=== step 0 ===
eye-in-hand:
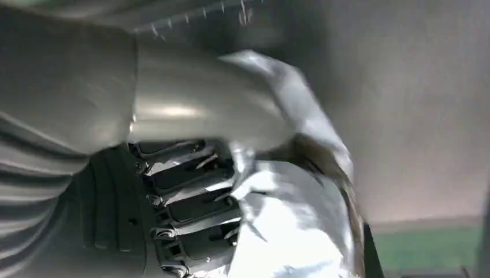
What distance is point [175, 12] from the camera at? 14.7 cm
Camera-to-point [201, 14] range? 14.8 cm
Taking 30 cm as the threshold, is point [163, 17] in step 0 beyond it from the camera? no
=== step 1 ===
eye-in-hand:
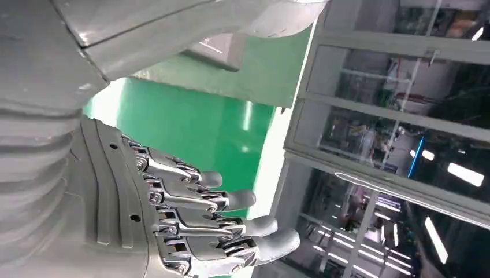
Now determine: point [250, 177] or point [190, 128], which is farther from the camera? point [250, 177]
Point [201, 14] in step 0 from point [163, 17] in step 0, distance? 2.3 cm
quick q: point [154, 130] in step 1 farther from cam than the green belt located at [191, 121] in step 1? no
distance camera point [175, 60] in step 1 34.0 cm
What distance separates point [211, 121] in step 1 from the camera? 47.9 cm
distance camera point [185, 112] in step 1 41.0 cm
